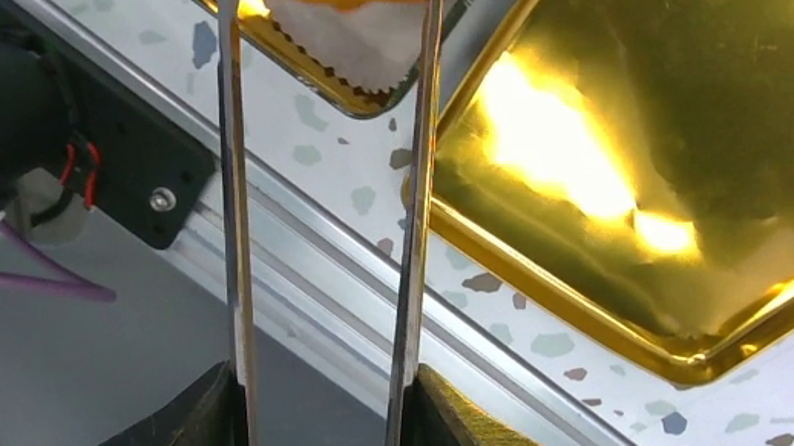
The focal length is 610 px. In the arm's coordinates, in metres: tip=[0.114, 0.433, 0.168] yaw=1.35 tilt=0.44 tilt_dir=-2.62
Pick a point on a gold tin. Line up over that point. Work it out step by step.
Gold tin: pixel (621, 154)
Spot straight below the gripper: (431, 171)
Error right in the picture ≈ 0.078 m
Error up in the picture ≈ 0.017 m
Picture right, in the arm's axes = (cos(yaw), sin(yaw)) = (cos(1.35), sin(1.35)) = (0.219, 0.976)
Picture up, in the arm's axes = (-sin(yaw), cos(yaw)) = (-0.976, 0.219)
Move = error right * picture right + error up * picture up = 0.078 * (0.219, 0.976) + 0.017 * (-0.976, 0.219) = (0.000, 0.080) m
New position = tip + move = (0.114, 0.433) + (0.000, 0.080) = (0.114, 0.513) m
Length of the move = sqrt(0.000^2 + 0.080^2) = 0.080 m
Lined up to begin with (within 0.02 m)? 0.080 >= 0.02, so no
